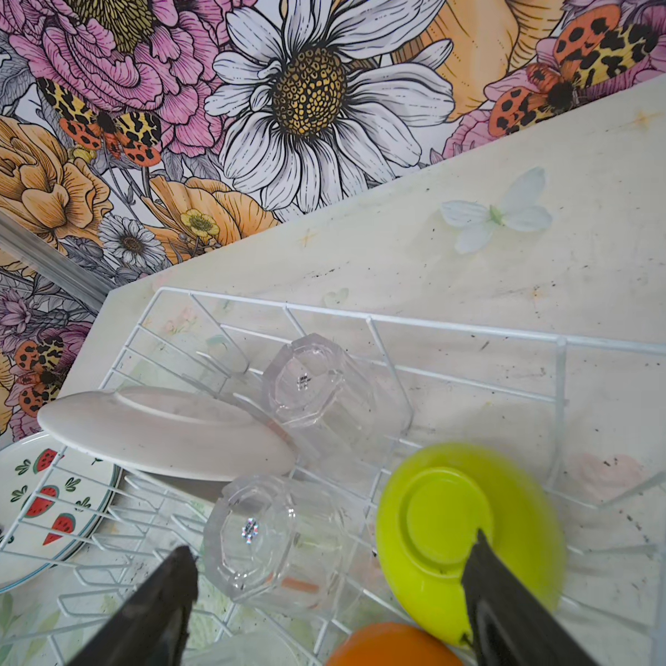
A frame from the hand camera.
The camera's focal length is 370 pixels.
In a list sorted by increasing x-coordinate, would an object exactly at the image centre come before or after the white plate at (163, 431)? after
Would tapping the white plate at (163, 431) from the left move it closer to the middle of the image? yes
